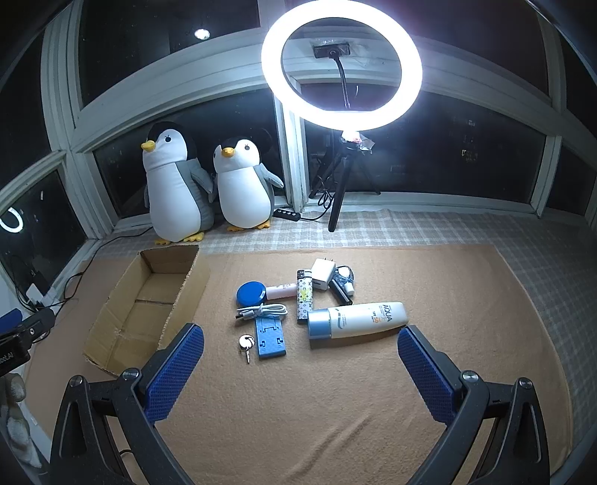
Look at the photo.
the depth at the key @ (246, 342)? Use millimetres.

312

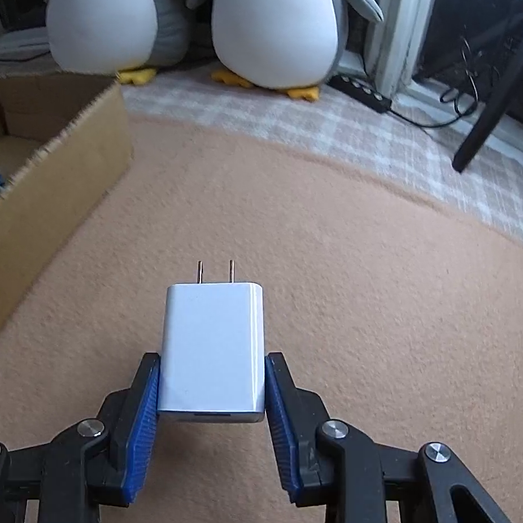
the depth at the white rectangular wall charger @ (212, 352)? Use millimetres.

109

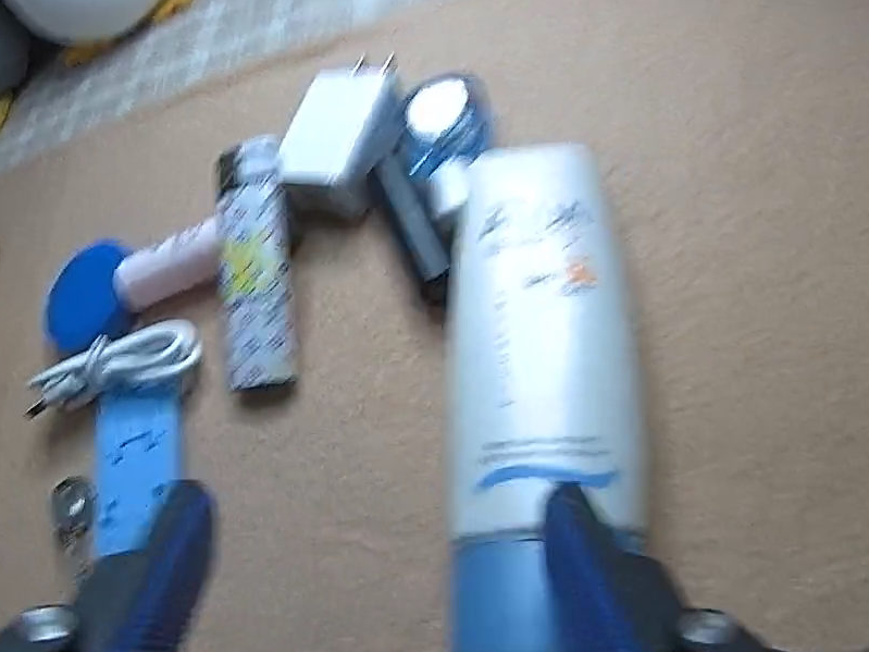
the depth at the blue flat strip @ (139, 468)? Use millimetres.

215

